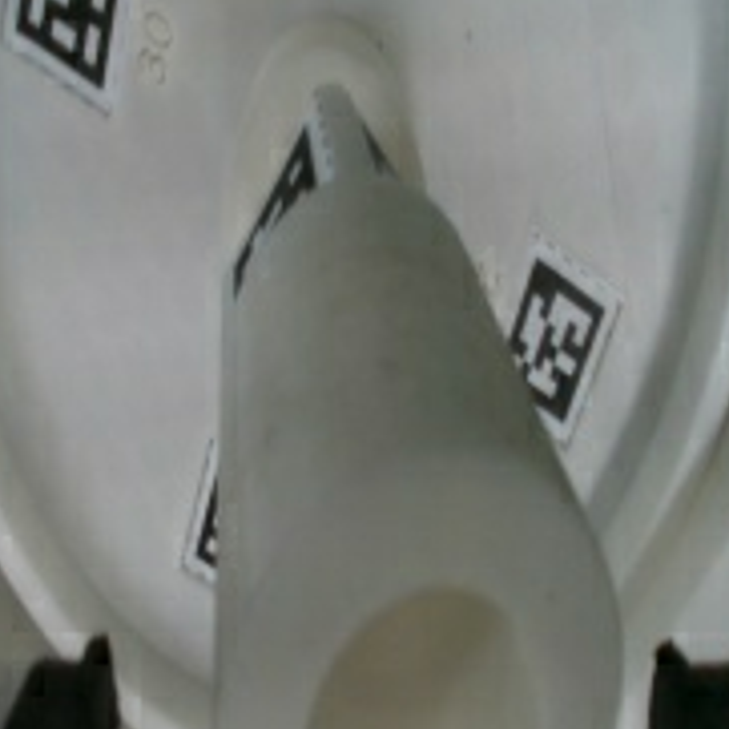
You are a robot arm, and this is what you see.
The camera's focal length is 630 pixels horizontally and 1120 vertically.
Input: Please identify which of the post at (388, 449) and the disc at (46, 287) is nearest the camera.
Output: The post is nearer.
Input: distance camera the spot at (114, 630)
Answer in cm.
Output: Approximately 16.9 centimeters.
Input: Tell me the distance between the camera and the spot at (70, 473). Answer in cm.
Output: Its depth is about 16.5 centimeters.
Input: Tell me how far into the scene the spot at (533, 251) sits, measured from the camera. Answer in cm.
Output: That's 16.1 centimeters.
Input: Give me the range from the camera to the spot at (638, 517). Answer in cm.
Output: Somewhere near 16.8 centimeters.
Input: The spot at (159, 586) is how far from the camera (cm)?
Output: 17.5 centimeters from the camera.
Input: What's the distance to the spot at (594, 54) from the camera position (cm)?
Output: The camera is 15.0 centimeters from the spot at (594, 54).
